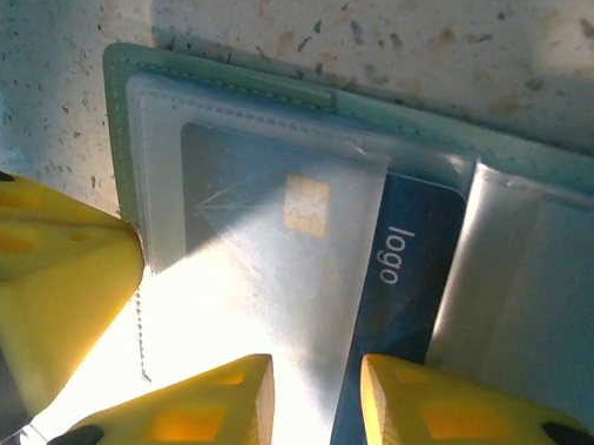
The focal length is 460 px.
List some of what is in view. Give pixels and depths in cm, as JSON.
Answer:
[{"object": "blue card", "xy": [403, 261], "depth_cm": 7.8}]

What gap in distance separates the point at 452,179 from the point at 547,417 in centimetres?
3.6

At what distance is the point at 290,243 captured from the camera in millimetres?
91

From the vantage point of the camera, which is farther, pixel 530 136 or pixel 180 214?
pixel 180 214

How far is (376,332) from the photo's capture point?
87 mm

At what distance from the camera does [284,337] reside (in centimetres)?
10.3

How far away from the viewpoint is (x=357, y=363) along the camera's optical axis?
93mm

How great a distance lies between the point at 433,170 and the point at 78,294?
77mm

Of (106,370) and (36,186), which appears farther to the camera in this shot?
(106,370)

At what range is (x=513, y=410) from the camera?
0.066 m

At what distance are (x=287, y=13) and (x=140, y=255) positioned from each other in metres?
0.069

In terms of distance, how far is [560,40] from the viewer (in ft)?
0.192

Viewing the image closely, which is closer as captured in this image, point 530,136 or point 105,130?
point 530,136

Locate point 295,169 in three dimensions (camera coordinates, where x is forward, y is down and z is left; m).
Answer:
(0.083, -0.010, 0.000)

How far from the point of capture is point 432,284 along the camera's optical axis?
0.077 meters

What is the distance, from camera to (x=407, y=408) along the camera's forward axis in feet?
0.224

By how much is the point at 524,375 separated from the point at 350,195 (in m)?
0.041

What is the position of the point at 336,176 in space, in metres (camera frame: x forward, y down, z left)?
(0.079, -0.008, -0.007)
